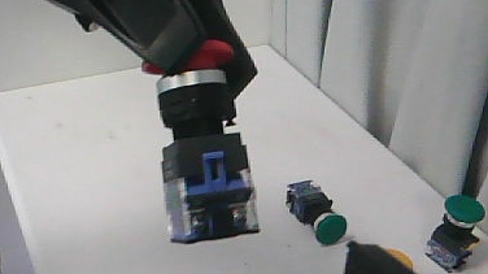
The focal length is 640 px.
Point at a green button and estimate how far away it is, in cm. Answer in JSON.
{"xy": [466, 209], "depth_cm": 66.0}
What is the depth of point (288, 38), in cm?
102.8
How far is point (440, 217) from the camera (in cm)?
75.3
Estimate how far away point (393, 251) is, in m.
0.69
